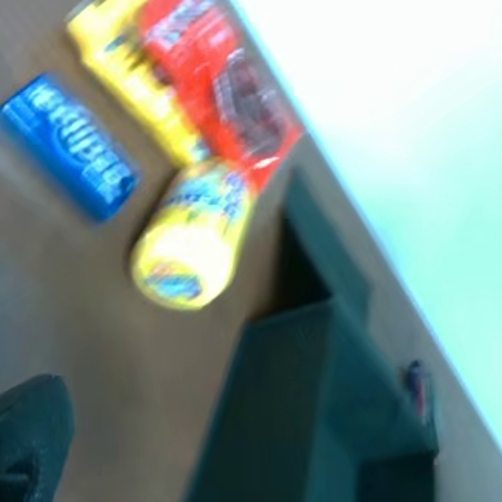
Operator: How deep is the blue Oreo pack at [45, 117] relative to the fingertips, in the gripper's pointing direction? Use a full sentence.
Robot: Measured along the approach axis, the fingertips are short of the blue Oreo pack at [45, 117] by 179 mm.
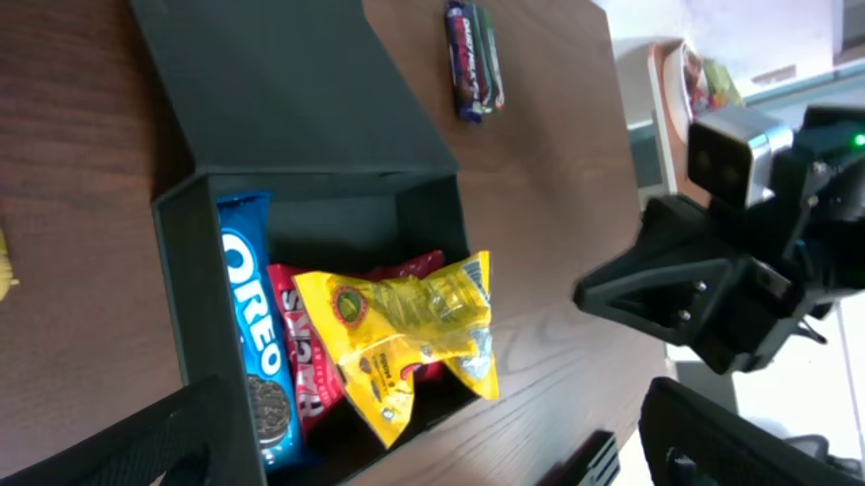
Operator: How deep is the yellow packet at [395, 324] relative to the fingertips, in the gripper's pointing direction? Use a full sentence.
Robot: Measured along the approach axis, the fingertips are short of the yellow packet at [395, 324] by 154 mm.
